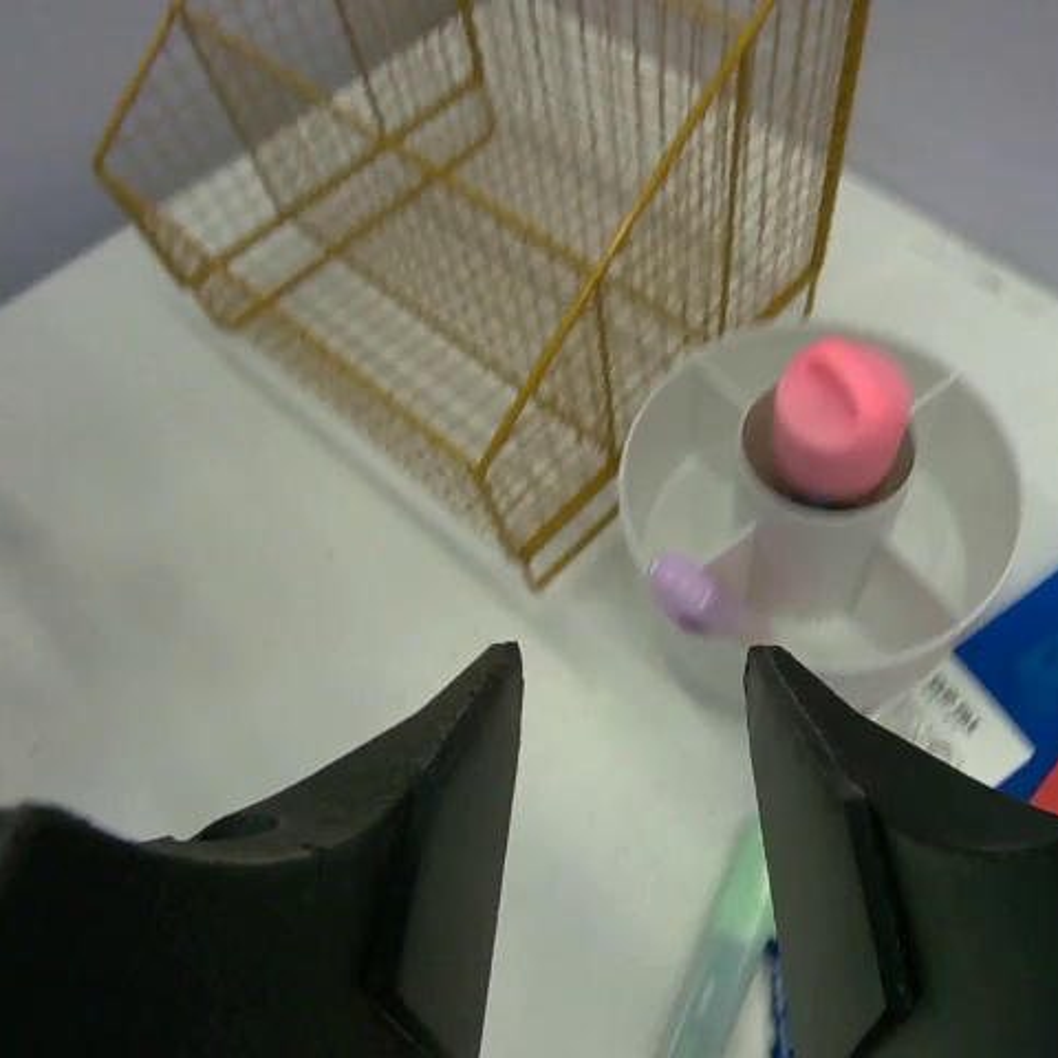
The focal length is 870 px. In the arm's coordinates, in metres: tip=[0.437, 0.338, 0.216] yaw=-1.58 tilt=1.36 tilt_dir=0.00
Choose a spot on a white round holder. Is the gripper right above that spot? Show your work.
White round holder: at (869, 589)
Where the gripper would land: (664, 873)
Offset right in the image ≈ 0.077 m
Offset up in the image ≈ 0.086 m
Image right, in the arm's axes = (cos(yaw), sin(yaw)) = (cos(-1.58), sin(-1.58)) = (-0.009, -1.000)
Image up, in the arm's axes = (-sin(yaw), cos(yaw)) = (1.000, -0.009)
Move = offset right × image right + offset up × image up = 0.077 × (-0.009, -1.000) + 0.086 × (1.000, -0.009) = (0.085, -0.078) m
New position = tip + move = (0.437, 0.338) + (0.085, -0.078) = (0.522, 0.260) m
Length of the move = √(0.085² + (-0.078)²) = 0.115 m
Lined up (within 0.02 m)? 0.115 ≥ 0.02, so no
